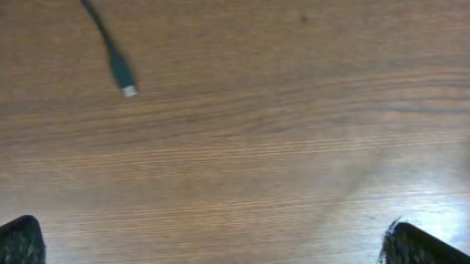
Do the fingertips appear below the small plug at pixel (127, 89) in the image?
Yes

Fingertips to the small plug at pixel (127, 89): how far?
Approx. 212 mm

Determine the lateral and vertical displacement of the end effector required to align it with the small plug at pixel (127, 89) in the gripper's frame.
Left 76 mm, down 38 mm

